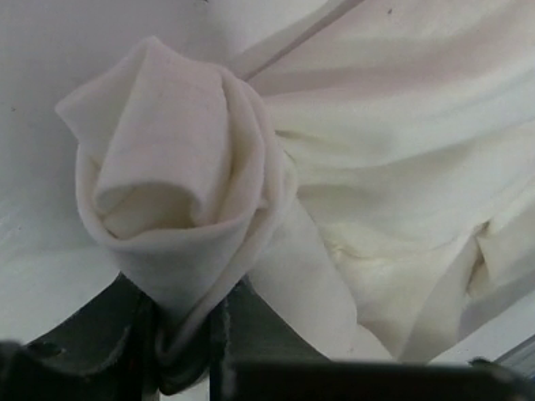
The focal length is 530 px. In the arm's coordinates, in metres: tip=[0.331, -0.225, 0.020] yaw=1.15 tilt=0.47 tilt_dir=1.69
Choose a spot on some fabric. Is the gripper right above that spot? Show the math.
Fabric: at (433, 207)
Going straight down, the gripper lands at: (183, 234)
Offset right in the picture ~ 0.077 m
Offset up in the picture ~ -0.001 m
Picture right, in the arm's axes = (cos(yaw), sin(yaw)) = (cos(1.15), sin(1.15)) = (0.408, 0.913)
Picture up, in the arm's axes = (-sin(yaw), cos(yaw)) = (-0.913, 0.408)
Move = offset right * picture right + offset up * picture up = 0.077 * (0.408, 0.913) + (-0.001) * (-0.913, 0.408) = (0.032, 0.070) m
Goal = tip + move = (0.331, -0.225) + (0.032, 0.070) = (0.363, -0.155) m
Distance to move = sqrt(0.032**2 + 0.070**2) = 0.077 m
Lined up (within 0.02 m)? 0.077 >= 0.02, so no
